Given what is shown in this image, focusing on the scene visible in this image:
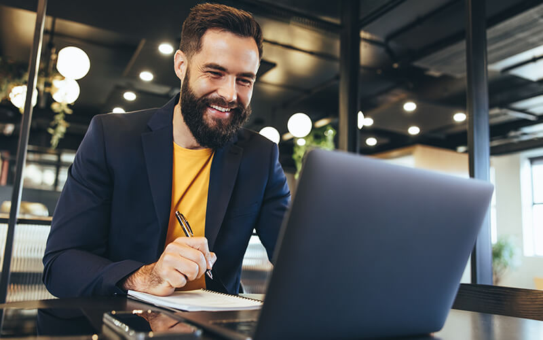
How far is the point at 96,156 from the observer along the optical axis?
1.19 metres

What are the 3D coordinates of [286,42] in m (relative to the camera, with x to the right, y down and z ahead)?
(0.16, -1.35, 4.40)

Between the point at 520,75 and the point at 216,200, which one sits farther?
the point at 520,75

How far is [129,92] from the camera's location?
20.7 ft

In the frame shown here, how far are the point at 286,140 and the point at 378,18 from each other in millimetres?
6461

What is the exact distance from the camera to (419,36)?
411 cm

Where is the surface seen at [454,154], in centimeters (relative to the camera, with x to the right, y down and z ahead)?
(421, -35, 954)

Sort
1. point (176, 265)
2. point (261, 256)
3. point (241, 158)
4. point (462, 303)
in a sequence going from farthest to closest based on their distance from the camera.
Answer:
1. point (261, 256)
2. point (241, 158)
3. point (462, 303)
4. point (176, 265)

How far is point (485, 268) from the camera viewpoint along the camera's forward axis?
7.09 ft

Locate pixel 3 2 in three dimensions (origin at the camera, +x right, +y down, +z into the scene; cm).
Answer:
(-185, -116, 287)

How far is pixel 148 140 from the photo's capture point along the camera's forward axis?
128 centimetres

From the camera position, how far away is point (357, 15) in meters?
3.19

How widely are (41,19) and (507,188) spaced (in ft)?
35.9

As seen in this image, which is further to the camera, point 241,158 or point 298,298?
point 241,158

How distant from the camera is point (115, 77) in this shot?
19.8 feet

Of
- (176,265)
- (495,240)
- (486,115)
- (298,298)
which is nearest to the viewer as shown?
(298,298)

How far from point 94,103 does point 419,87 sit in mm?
5386

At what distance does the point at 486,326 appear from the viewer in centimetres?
75

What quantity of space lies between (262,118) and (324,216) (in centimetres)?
713

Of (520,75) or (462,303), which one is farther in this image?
(520,75)

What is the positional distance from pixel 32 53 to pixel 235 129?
1.80m

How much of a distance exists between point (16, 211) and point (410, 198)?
2.44 m

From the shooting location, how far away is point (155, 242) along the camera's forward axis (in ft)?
3.95
